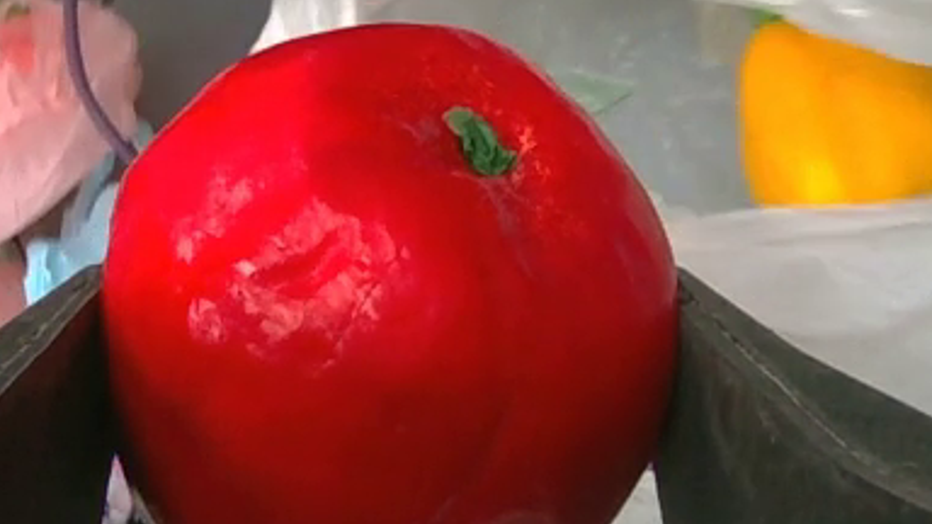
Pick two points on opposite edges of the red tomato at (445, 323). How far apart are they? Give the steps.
Physical size ≈ 6.6 cm
Endpoints: (112, 366), (675, 295)
Apparent size = √((675 − 112)² + (366 − 295)²) = 567 px
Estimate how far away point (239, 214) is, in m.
0.113
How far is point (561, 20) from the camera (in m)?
0.493
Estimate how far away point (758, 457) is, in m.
0.101
